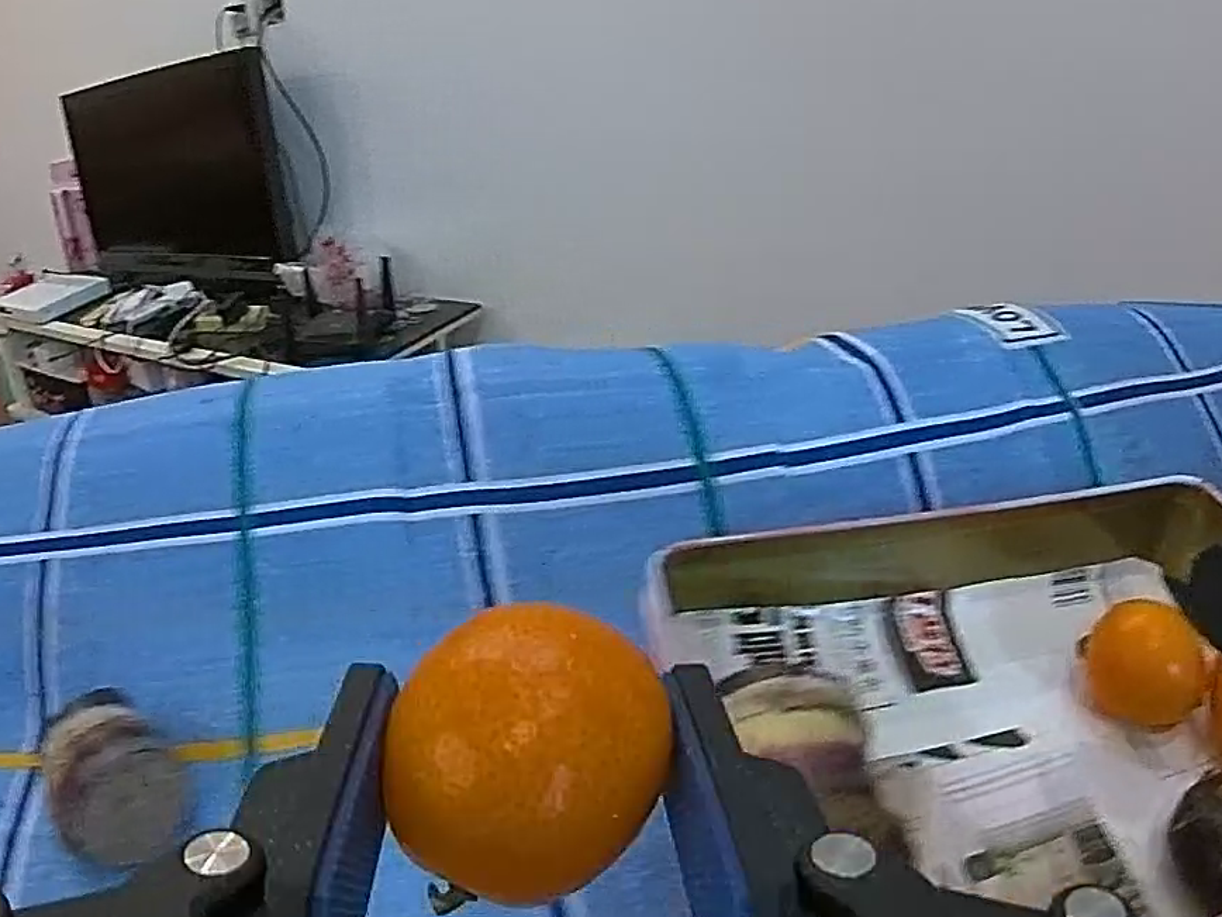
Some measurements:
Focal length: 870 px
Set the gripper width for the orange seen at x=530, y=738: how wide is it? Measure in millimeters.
roughly 33 millimeters
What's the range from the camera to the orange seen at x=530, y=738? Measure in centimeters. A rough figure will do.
roughly 10 centimeters
